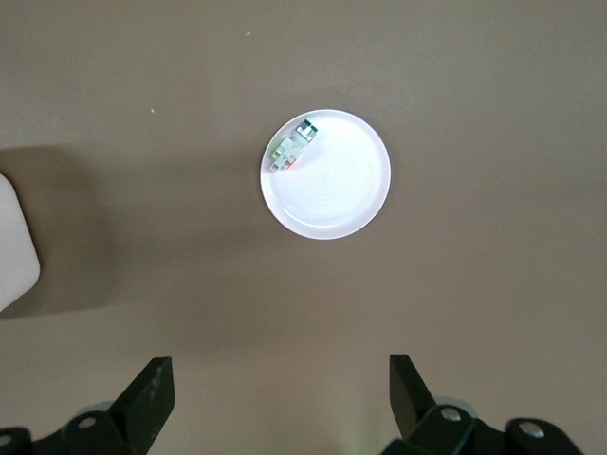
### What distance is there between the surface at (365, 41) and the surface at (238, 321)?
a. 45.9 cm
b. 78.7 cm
a.

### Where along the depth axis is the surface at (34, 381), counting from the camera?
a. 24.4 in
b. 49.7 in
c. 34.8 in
a.

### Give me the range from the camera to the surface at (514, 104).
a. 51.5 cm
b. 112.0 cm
a.

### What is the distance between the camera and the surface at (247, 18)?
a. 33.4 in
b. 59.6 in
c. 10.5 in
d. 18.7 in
d.

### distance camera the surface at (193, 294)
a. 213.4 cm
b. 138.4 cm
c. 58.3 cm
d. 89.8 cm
c.

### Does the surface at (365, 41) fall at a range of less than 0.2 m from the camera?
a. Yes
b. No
b.

